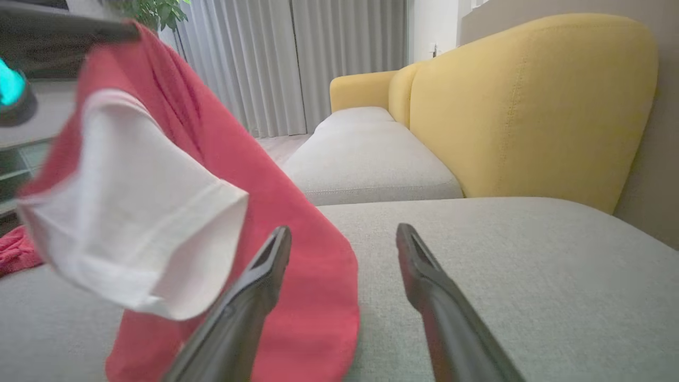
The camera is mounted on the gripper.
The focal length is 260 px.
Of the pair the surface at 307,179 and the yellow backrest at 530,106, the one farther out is the surface at 307,179.
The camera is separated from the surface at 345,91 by 2.799m.
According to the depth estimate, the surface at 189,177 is 0.168m from the camera.
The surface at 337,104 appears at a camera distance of 2.875m.
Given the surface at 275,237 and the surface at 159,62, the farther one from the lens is the surface at 159,62.
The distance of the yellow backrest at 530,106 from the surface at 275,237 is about 0.608m.
